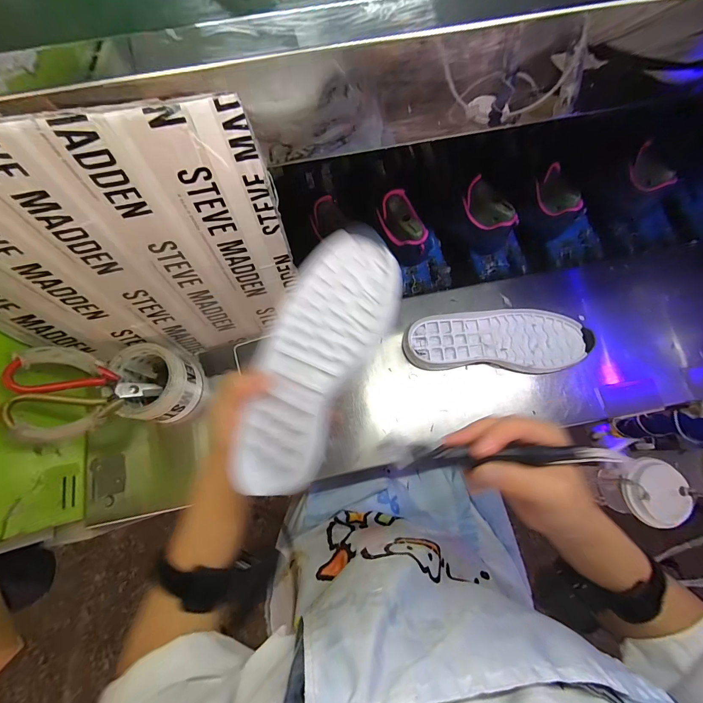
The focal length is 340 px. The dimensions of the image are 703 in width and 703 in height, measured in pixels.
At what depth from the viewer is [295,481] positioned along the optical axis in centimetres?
27.4

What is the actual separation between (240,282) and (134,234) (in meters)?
0.115

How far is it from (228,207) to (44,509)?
0.423 meters

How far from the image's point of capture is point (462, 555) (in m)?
0.392

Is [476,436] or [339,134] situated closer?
[476,436]

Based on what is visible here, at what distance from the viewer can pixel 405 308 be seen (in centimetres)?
53.6

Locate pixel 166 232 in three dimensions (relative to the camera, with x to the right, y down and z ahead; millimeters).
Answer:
(-173, -112, 319)

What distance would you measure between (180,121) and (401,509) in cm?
54.8

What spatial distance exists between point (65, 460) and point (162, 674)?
31.0cm

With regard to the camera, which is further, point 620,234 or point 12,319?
point 620,234

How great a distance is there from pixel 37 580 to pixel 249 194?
1.833 ft

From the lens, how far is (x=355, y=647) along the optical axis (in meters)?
0.229

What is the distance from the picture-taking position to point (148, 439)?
0.663 m

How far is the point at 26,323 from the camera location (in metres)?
0.385

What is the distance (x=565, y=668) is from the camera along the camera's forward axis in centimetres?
20.7

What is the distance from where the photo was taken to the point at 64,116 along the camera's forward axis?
0.750 ft

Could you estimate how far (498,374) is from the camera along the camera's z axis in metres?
0.500

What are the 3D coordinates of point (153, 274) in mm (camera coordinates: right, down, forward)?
(-210, -82, 362)

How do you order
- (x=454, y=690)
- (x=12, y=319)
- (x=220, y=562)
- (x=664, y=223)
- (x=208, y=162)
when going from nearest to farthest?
1. (x=454, y=690)
2. (x=208, y=162)
3. (x=220, y=562)
4. (x=12, y=319)
5. (x=664, y=223)

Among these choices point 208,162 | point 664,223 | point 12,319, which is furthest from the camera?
point 664,223

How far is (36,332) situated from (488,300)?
0.609 m

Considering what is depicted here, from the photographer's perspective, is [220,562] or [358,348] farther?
[220,562]

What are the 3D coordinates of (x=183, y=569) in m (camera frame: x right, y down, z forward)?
(-0.148, 0.192, 0.302)
